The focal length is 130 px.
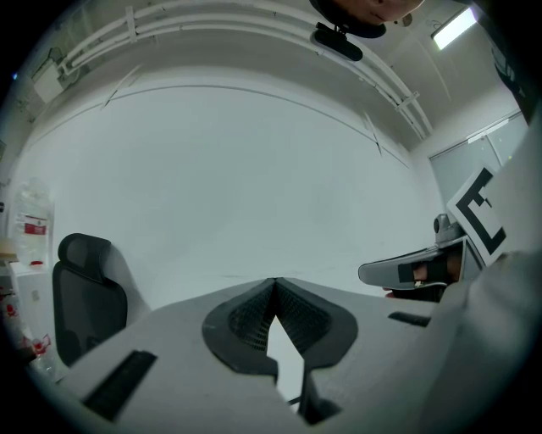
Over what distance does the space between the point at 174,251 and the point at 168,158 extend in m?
0.411

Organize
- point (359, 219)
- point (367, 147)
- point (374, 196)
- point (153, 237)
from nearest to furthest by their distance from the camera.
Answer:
point (153, 237) < point (359, 219) < point (374, 196) < point (367, 147)

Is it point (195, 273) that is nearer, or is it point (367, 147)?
point (195, 273)

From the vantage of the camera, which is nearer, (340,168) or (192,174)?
(192,174)

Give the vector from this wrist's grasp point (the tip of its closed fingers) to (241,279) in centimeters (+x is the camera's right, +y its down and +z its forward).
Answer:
(-12.3, 19.3, 35.3)

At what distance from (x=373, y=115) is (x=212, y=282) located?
2304 mm

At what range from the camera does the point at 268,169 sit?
58.0 centimetres

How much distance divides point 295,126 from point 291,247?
70.2 cm

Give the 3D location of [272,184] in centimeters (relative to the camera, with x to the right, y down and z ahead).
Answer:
(0.4, -14.5, 57.0)

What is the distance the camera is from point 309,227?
582 millimetres

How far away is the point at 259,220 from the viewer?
0.525 metres

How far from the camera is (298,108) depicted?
2.410 feet

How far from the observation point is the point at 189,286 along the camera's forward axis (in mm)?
404

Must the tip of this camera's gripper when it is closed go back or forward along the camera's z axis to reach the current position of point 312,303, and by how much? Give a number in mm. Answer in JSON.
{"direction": "back", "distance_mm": 42}

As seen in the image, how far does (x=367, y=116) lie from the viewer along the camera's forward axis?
1.035 metres

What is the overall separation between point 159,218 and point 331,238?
0.780 meters

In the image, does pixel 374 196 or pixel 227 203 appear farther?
pixel 374 196

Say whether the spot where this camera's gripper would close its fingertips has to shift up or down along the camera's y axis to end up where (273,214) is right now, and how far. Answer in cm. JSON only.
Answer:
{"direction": "up", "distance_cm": 5.9}

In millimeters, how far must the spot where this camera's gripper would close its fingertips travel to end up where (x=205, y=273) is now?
444

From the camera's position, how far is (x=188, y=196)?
462 mm

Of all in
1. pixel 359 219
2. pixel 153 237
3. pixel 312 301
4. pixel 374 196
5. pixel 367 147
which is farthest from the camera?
pixel 367 147

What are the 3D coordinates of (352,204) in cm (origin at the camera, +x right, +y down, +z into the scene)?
(48.8, -6.9, 69.3)

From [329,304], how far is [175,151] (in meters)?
0.720

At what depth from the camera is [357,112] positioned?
103.4 centimetres

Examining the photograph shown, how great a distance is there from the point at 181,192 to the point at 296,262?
22.35 inches

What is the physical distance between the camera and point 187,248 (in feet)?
1.408

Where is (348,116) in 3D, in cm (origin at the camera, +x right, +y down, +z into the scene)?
(73.2, -94.8, 92.5)
